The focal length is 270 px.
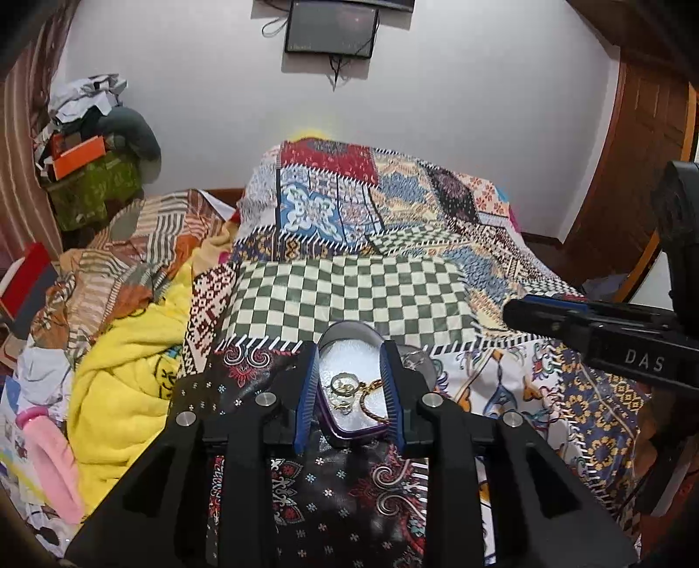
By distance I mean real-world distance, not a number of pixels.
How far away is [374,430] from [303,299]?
14.3cm

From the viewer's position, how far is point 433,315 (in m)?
0.260

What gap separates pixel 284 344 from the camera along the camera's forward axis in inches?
8.83

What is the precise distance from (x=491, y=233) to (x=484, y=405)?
0.546 meters

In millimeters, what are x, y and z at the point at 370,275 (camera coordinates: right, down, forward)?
(22, -7, 295)

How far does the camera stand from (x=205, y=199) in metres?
0.729

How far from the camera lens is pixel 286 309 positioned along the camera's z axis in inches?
9.77

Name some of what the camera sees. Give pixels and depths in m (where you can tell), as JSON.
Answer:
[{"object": "gold chain", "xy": [371, 402]}, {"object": "open jewelry box", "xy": [350, 420], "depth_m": 0.165}, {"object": "yellow towel", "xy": [127, 380]}, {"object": "patchwork bedspread", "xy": [393, 219], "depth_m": 0.533}]

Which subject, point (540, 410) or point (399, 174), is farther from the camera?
point (399, 174)

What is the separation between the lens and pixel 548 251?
5.824 feet

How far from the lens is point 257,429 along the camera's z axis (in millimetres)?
64

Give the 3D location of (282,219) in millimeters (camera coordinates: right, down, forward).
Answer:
(-117, -106, 442)

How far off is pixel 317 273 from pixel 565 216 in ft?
7.950

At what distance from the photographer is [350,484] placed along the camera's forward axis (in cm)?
14.9

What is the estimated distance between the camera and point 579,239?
5.112ft

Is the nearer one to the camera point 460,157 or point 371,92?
point 371,92

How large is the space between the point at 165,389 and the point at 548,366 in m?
0.443
